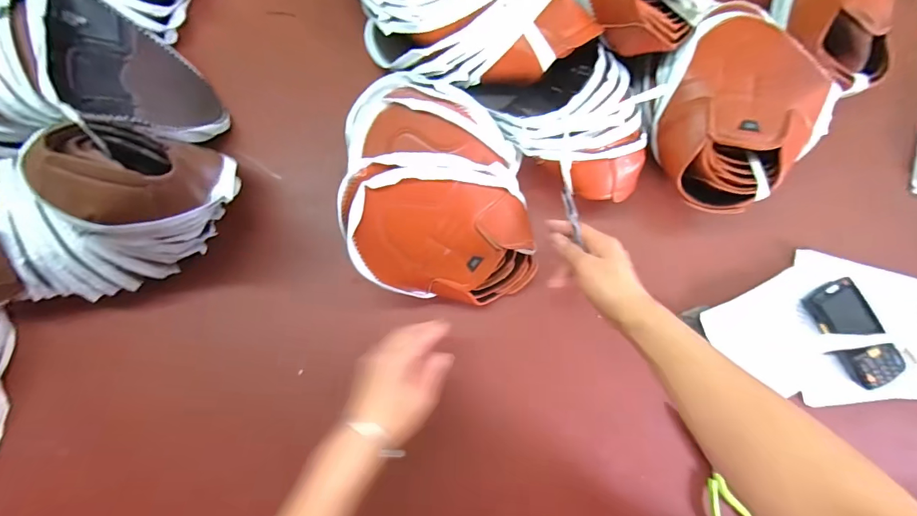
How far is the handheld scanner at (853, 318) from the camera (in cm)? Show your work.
Endpoints: (822, 285), (888, 383)
Real span ≈ 16.1 cm
Span in pixels = √((888 - 822)² + (383 - 285)²) = 118 px
Focal length ≈ 400 px
Depth = focal length · real span / span in pixels = 400 · 16.1 / 118 = 54.6 cm
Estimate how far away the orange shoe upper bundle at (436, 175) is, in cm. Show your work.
Endpoints: (424, 77), (424, 299)
Real span ≈ 27.2 cm
Span in pixels = 299 - 77 = 222 px
Depth = focal length · real span / span in pixels = 400 · 27.2 / 222 = 49.0 cm
